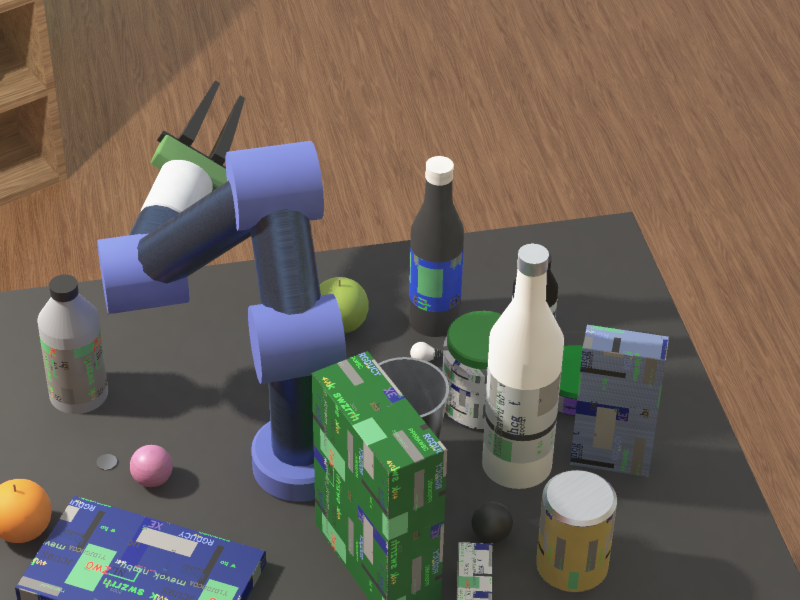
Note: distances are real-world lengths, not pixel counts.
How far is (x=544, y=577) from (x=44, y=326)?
59.5 centimetres

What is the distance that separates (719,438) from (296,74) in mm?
1907

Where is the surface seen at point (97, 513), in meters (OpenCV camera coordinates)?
(-0.314, 0.222, 2.000)

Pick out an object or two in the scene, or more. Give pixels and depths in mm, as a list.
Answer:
- bulb (425,352): 2183 mm
- bottle (72,349): 2067 mm

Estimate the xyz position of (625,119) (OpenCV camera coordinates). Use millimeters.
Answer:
(439, -351, 3744)

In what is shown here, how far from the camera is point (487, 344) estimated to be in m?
2.068

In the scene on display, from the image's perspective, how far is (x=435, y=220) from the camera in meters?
2.126

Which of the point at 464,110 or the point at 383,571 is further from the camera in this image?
the point at 464,110

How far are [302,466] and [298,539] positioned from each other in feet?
0.259

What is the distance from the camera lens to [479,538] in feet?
6.541

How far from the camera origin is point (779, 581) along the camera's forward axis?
197.1 cm

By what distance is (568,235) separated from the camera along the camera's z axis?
2.368 meters

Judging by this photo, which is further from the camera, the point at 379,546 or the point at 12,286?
the point at 12,286

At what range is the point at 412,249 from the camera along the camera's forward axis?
2166 millimetres

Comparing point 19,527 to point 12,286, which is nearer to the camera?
point 19,527

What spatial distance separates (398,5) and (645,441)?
7.035ft

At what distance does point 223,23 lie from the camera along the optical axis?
3967 mm

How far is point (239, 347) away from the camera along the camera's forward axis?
7.266ft
